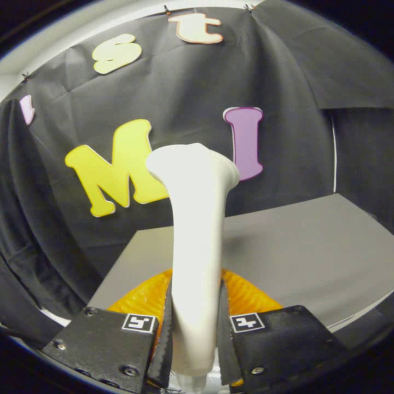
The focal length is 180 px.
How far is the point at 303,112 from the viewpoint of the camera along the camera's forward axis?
445 mm

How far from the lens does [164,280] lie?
11.4cm

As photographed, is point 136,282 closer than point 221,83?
Yes

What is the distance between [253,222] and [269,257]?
10.6 cm

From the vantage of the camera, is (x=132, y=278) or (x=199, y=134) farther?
(x=199, y=134)

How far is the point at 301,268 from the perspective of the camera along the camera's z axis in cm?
17.7

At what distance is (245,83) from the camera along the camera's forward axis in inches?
17.08

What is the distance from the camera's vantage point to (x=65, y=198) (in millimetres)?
562

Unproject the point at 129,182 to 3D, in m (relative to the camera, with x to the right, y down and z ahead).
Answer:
(-0.228, -0.059, 0.560)

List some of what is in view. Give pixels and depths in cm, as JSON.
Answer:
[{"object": "wall", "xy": [182, 82], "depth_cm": 43.4}]

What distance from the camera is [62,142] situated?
48.1 centimetres

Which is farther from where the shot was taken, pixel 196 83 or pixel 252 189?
pixel 252 189

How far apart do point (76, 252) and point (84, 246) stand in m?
0.065

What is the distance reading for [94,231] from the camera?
0.622 metres

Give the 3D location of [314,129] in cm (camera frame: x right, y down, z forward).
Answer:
(40.4, -26.8, 46.4)

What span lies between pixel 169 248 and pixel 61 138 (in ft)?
1.983

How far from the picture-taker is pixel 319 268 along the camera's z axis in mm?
163

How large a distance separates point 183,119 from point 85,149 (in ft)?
1.155
